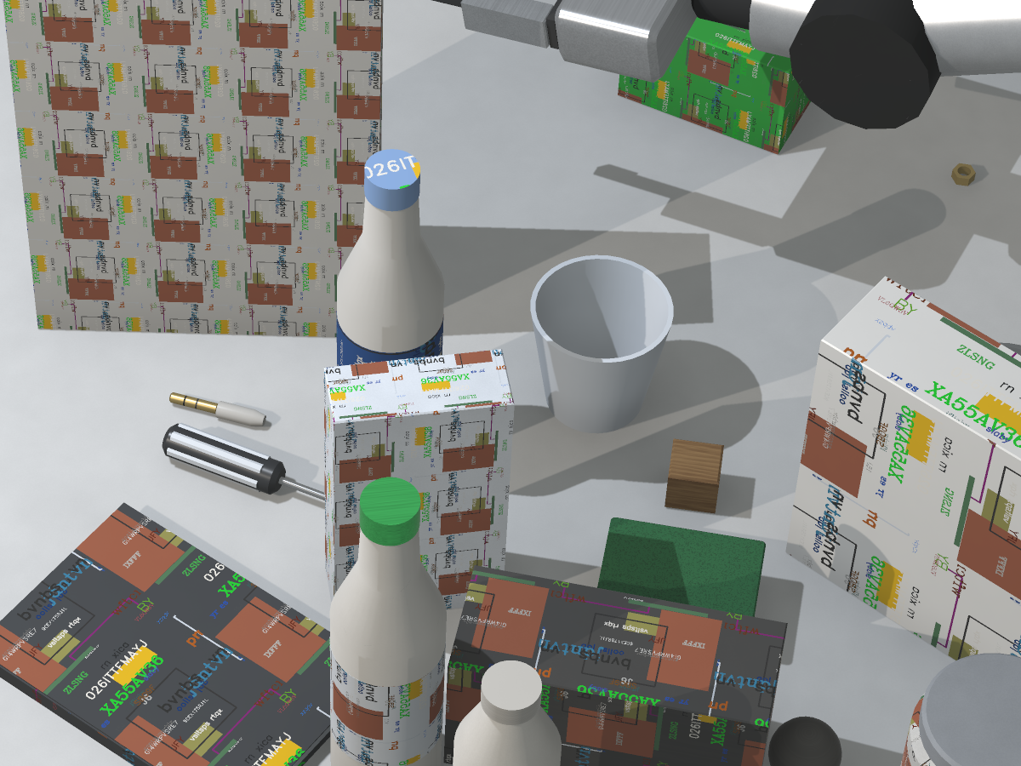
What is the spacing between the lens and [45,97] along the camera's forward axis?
185.7cm

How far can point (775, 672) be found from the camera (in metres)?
1.75

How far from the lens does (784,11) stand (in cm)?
186.5

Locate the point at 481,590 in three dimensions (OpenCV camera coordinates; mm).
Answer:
(-15, 111, 1780)

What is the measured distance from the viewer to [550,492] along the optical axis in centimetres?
194.2

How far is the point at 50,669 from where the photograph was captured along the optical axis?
72.18 inches

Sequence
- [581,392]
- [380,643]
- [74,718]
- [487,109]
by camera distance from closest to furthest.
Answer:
[380,643]
[74,718]
[581,392]
[487,109]

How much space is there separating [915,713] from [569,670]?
0.18 metres

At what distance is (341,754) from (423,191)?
0.45m

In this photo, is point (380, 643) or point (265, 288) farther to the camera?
point (265, 288)

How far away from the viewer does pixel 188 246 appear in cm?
195.0

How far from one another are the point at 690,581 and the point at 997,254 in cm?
35.3

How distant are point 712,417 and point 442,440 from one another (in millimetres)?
267

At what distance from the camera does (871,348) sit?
177.4 cm

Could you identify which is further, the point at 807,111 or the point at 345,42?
the point at 807,111

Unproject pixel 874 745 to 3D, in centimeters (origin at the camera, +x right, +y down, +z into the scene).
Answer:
(20.0, 20.0, 183.6)

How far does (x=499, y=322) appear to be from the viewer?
6.644 feet
